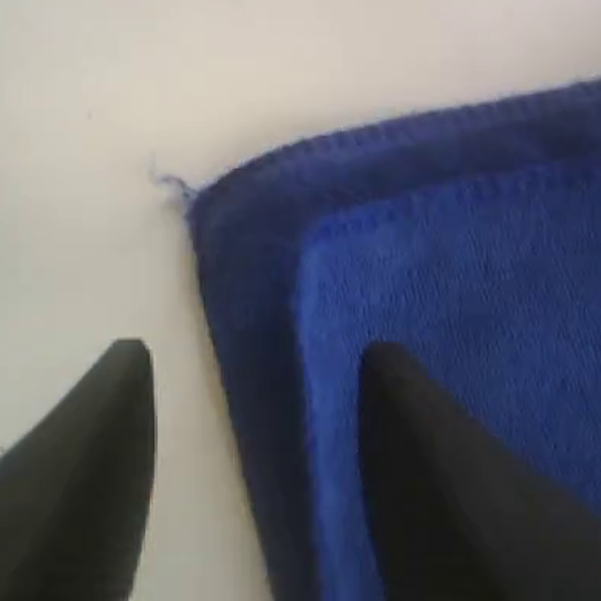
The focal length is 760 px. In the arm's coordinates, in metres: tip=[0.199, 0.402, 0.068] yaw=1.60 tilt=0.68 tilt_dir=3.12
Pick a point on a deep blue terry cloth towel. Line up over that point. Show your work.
Deep blue terry cloth towel: pixel (549, 241)
Spot straight below the gripper: (232, 418)
Gap right in the image ~ 0.079 m
Gap up in the image ~ 0.045 m
Image right, in the arm's axes = (cos(yaw), sin(yaw)) = (cos(1.60), sin(1.60)) = (-0.029, 1.000)
Image up, in the arm's axes = (-sin(yaw), cos(yaw)) = (-1.000, -0.029)
Move = gap right * image right + gap up * image up = 0.079 * (-0.029, 1.000) + 0.045 * (-1.000, -0.029) = (-0.047, 0.078) m
Target = tip + move = (0.199, 0.402) + (-0.047, 0.078) = (0.152, 0.480) m
Length of the move = sqrt((-0.047)**2 + 0.078**2) = 0.091 m
Lined up already (within 0.02 m)? 0.091 >= 0.02, so no
